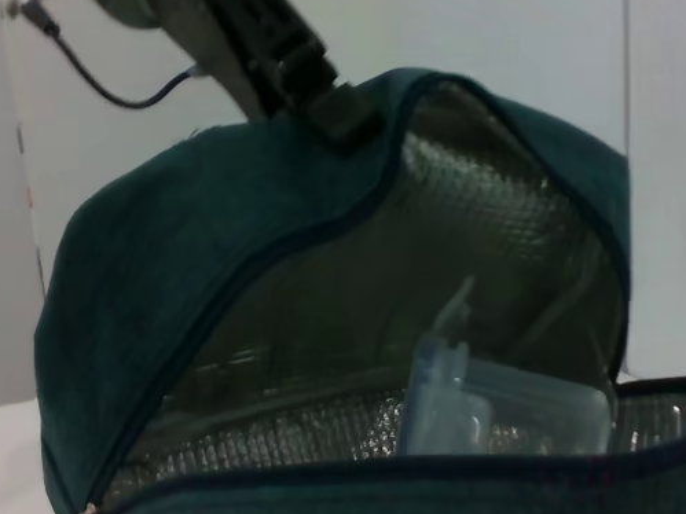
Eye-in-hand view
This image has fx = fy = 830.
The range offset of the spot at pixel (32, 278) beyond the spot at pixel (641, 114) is 0.81 m.
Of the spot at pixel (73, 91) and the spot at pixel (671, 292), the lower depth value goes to the spot at pixel (671, 292).
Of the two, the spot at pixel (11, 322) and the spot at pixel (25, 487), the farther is the spot at pixel (11, 322).
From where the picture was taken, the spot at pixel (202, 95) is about 1.26 m away.
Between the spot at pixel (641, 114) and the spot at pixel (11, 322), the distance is 1.11 m.
